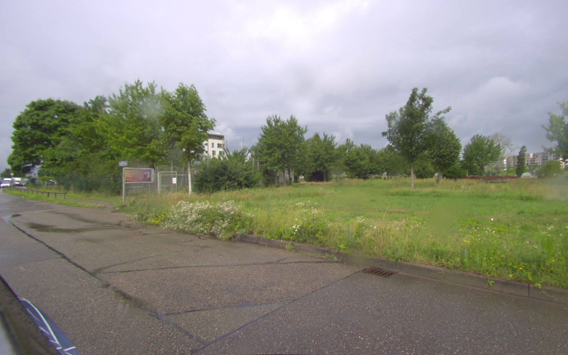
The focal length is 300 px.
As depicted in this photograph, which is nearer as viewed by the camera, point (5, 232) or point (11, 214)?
point (5, 232)

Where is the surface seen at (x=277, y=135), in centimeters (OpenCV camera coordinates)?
(-31, -491, 3591)

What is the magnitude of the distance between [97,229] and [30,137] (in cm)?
4578

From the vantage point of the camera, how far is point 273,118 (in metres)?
36.7

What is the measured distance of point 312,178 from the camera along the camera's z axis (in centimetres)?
5982

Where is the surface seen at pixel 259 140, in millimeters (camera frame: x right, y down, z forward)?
(-3061, -5251, 44517)

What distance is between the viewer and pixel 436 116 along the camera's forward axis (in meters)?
27.3

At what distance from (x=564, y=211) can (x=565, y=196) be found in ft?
22.2

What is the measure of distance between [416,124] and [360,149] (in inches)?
2007

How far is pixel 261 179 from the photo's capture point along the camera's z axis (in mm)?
22252

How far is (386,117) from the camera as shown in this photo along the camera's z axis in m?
28.8

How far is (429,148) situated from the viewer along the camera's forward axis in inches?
1067

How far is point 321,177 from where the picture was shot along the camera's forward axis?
58922mm

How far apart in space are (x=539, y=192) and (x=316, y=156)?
3759 centimetres

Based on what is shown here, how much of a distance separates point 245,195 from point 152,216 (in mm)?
7335

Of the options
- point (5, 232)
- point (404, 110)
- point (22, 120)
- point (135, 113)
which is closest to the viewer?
point (5, 232)

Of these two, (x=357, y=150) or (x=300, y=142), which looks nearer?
(x=300, y=142)

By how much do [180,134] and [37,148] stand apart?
128ft

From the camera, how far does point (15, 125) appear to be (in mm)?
43343

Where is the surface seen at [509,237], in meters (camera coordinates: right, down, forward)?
(4.83, 1.23, 6.20)

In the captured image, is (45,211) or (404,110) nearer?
(45,211)

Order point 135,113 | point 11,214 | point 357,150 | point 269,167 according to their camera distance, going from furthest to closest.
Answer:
point 357,150 > point 269,167 > point 135,113 > point 11,214

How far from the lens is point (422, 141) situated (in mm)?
27169
